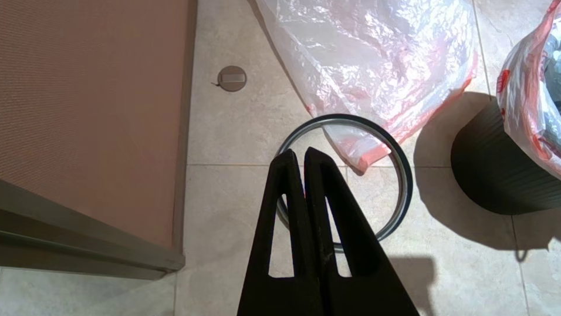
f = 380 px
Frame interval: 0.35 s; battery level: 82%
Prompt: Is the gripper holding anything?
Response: No object is visibly held between the gripper's fingers.

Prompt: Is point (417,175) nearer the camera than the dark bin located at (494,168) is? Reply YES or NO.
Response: NO

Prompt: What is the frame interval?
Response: The frame interval is 0.35 s.

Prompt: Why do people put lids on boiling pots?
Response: A lid traps heat, so the contents heat up faster.

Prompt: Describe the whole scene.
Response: The view looks down at a pale tiled floor, with black gripper fingers reaching in from the bottom. A dark ring lies partly over a clear plastic bag with red edging, and a dark bin with a plastic liner stands on the right. A brown panel with a darker frame is on the left, and a small round brown object lies near it.

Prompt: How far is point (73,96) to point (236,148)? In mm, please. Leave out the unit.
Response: 476

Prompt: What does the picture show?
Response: A black two-fingered gripper is above a tiled floor with a dark ring, a clear plastic bag with red edging and a dark bin.

